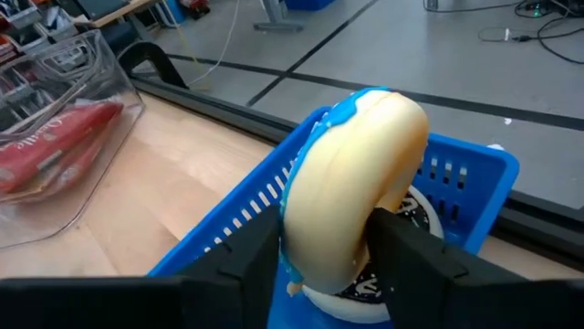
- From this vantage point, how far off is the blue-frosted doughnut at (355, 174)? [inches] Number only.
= 3.4
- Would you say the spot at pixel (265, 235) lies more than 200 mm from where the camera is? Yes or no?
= no
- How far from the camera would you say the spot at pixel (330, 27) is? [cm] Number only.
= 260.8
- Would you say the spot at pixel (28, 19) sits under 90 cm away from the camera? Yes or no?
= no
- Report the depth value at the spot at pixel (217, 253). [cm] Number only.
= 6.7
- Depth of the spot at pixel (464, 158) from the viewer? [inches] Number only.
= 5.6
